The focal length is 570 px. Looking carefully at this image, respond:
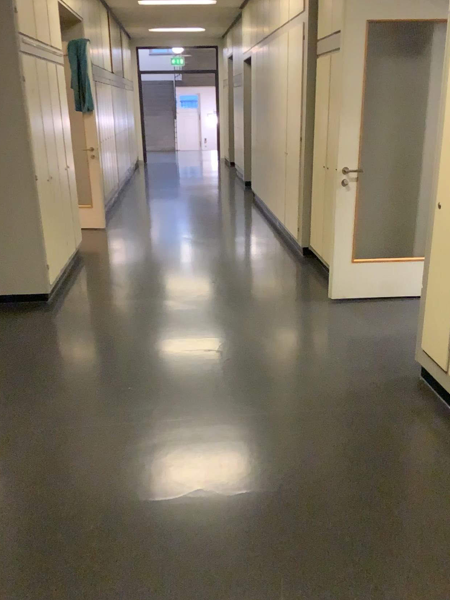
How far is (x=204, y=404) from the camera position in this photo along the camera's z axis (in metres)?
2.97

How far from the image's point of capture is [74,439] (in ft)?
8.82

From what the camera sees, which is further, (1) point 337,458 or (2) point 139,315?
(2) point 139,315

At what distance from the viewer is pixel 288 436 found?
2665 mm

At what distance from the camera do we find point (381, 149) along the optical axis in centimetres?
435

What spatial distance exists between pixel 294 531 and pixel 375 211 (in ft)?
9.83

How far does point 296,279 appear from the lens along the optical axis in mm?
4904

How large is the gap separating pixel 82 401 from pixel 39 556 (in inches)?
43.1

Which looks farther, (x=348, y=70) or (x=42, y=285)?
(x=42, y=285)

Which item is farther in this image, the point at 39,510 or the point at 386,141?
the point at 386,141

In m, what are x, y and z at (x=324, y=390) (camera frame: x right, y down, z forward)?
(0.53, 0.49, 3.08)

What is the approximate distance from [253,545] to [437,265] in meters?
1.63

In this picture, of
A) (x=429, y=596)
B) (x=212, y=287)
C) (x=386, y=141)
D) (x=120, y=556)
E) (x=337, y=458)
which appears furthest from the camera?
(x=212, y=287)

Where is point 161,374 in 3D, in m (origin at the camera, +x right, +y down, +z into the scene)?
(-0.37, 0.43, 3.31)

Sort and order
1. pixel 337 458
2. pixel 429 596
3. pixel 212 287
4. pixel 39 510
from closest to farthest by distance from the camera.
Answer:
1. pixel 429 596
2. pixel 39 510
3. pixel 337 458
4. pixel 212 287

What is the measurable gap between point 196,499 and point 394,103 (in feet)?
11.0

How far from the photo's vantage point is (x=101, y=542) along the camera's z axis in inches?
80.9

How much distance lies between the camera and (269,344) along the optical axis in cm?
368

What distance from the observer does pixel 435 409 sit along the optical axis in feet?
9.36

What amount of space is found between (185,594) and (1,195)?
3.38 m

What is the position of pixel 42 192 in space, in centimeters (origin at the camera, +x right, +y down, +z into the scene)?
(-149, -87, 466)

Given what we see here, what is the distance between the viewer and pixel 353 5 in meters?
3.82

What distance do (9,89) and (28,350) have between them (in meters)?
1.86
